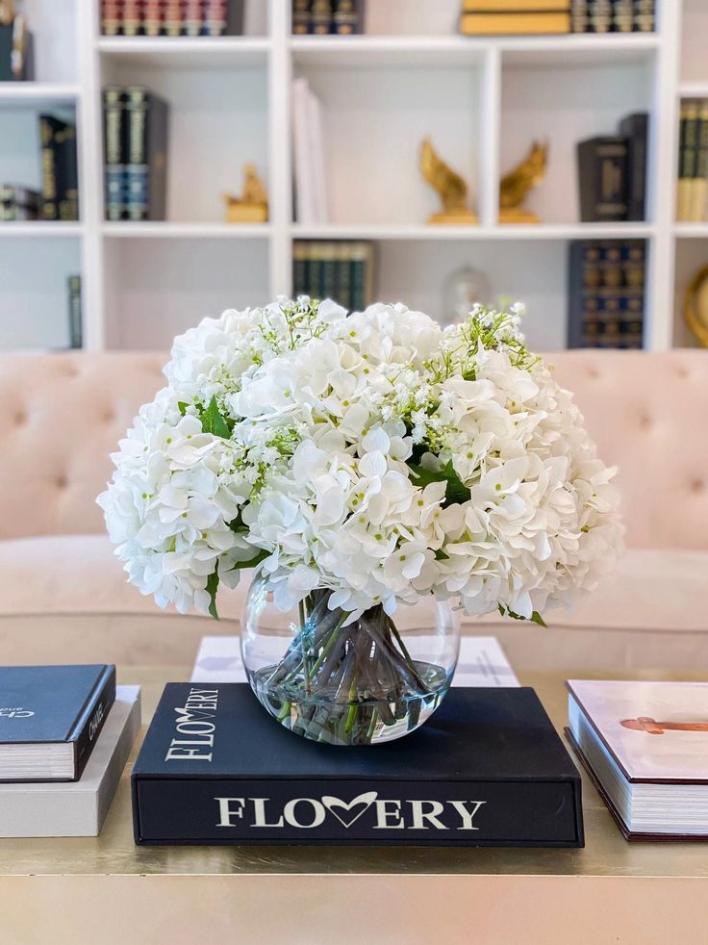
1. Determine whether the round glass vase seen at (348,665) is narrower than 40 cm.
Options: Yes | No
Yes
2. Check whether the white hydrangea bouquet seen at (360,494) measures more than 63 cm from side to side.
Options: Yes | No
No
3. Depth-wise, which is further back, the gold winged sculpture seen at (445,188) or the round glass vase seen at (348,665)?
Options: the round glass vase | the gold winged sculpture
the gold winged sculpture
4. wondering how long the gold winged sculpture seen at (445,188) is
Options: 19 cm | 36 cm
19 cm
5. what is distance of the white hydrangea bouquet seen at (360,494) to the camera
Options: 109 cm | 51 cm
109 cm
